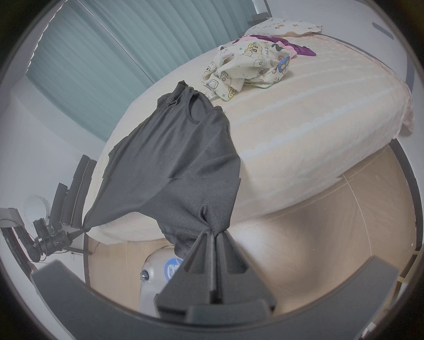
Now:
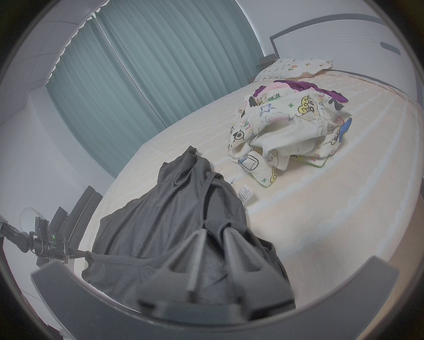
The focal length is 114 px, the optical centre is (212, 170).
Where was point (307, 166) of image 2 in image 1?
[256, 88]
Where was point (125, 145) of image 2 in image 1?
[114, 108]
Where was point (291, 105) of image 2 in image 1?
[240, 48]
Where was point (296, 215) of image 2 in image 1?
[240, 109]
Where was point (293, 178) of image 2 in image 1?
[244, 94]
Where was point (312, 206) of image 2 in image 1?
[251, 104]
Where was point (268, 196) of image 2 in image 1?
[226, 104]
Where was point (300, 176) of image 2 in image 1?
[249, 93]
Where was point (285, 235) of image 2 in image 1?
[232, 118]
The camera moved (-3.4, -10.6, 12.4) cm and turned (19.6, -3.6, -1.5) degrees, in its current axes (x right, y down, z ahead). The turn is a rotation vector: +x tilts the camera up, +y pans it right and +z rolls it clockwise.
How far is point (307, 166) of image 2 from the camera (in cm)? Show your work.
Match in image 1: (256, 88)
Lens distortion: too large to triangulate
Depth ≈ 16.5 cm
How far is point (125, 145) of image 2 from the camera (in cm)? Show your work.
Match in image 1: (114, 108)
Lens distortion: too large to triangulate
Depth ≈ 162.7 cm
